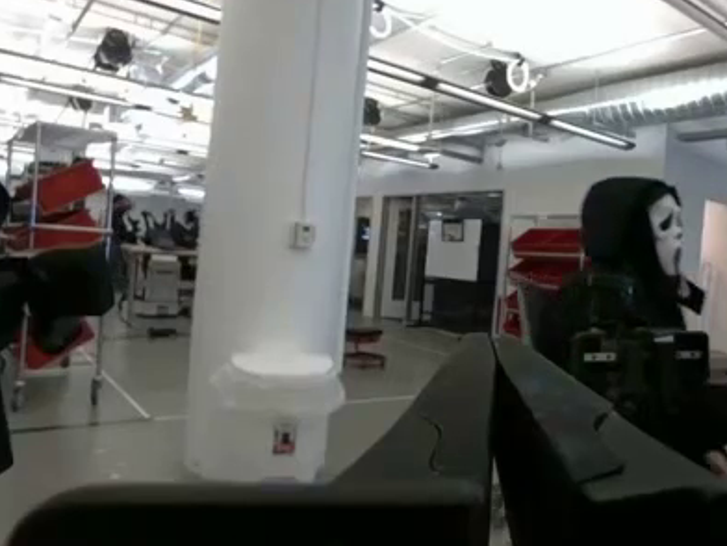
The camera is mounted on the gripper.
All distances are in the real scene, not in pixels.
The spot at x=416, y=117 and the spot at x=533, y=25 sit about 1.45 m from each other.
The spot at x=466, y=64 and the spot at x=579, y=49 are 0.90 m apart.
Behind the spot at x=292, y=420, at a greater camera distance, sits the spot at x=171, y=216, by 2.49 m.
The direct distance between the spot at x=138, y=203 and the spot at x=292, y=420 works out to 3.32 m.
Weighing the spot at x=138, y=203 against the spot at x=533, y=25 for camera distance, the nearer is the spot at x=533, y=25.
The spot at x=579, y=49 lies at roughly 4.03 m from the camera.
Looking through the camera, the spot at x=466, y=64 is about 4.58 m away.
